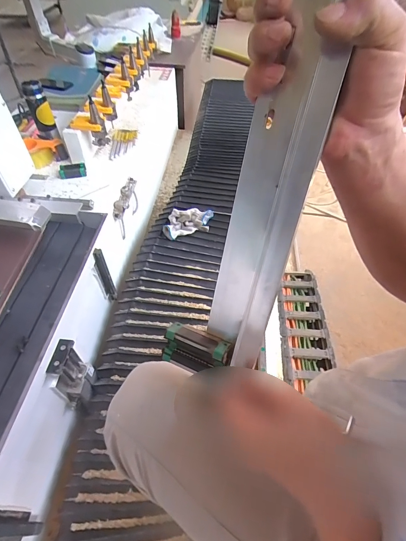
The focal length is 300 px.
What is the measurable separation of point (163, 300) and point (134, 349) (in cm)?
16.9

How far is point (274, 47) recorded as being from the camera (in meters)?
0.23

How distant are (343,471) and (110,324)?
71.4 cm

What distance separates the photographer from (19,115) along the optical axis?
48.50 inches

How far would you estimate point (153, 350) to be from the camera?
770 mm

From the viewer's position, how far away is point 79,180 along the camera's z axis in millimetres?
970

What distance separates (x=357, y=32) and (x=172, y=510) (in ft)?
1.55

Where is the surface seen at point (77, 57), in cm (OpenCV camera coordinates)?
(-65.0, -109.8, 159.3)

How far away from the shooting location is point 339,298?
5.857 ft

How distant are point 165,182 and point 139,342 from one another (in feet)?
3.29

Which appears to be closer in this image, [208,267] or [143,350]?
[143,350]

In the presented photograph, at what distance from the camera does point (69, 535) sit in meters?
0.54

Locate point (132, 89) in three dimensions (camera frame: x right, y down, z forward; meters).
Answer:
(-0.290, -0.742, 1.266)

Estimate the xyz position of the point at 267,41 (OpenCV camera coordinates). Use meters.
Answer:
(0.047, -0.166, 0.225)

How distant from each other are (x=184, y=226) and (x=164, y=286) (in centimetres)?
24.2

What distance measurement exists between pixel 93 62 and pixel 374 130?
1.77 m

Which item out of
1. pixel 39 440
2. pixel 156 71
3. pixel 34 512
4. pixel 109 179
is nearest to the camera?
pixel 34 512

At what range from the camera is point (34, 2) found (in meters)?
1.63

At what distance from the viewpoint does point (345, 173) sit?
0.885ft

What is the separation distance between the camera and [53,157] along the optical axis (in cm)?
104.9

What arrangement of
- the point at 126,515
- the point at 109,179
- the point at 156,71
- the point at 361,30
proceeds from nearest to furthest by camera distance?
1. the point at 361,30
2. the point at 126,515
3. the point at 109,179
4. the point at 156,71

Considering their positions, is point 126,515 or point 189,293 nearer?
point 126,515

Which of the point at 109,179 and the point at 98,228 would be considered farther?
the point at 109,179
